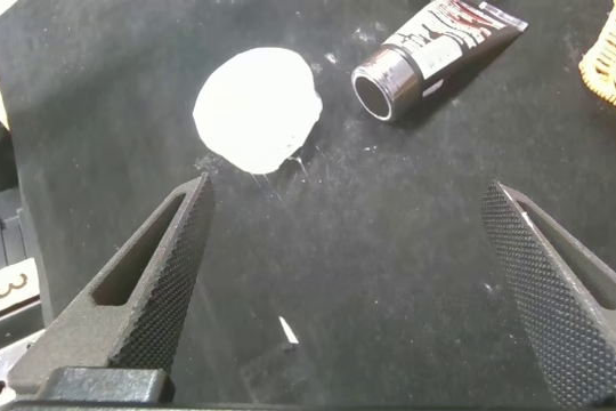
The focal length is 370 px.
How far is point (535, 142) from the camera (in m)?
0.249
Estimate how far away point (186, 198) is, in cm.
11.3
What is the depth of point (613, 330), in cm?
6.7
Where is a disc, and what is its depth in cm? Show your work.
Location: (257, 107)
Edge pixels: (225, 158), (293, 51)
Apparent size = √((293 − 225)² + (158 − 51)²) = 127 px
Actual size ≈ 10.6 cm
Distance = focal length × actual size / apparent size = 370 × 10.6 / 127 = 30.9 cm
